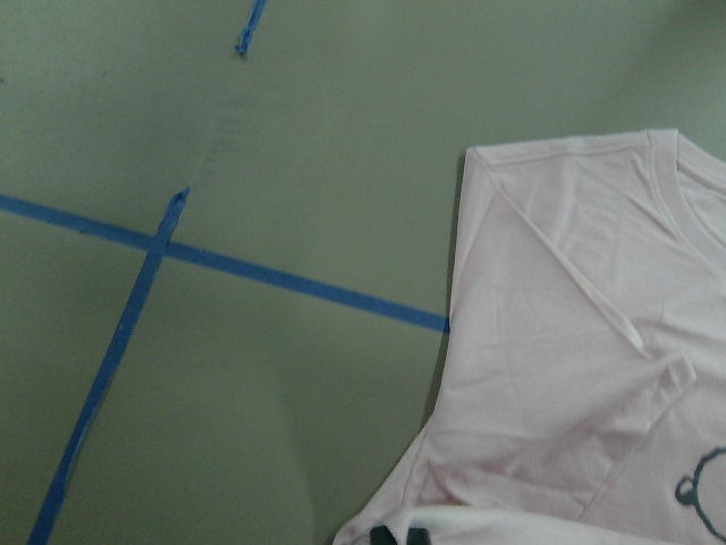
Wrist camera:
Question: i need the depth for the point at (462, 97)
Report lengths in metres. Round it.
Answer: Its depth is about 0.36 metres.

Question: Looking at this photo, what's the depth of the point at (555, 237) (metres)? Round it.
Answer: Around 0.33 metres.

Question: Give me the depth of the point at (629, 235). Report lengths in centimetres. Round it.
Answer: It's 34 centimetres away.

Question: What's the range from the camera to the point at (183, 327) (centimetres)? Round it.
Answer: About 28 centimetres from the camera.

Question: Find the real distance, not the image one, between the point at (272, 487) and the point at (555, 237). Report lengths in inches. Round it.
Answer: That's roughly 9 inches.

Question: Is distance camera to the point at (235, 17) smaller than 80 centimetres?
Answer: yes

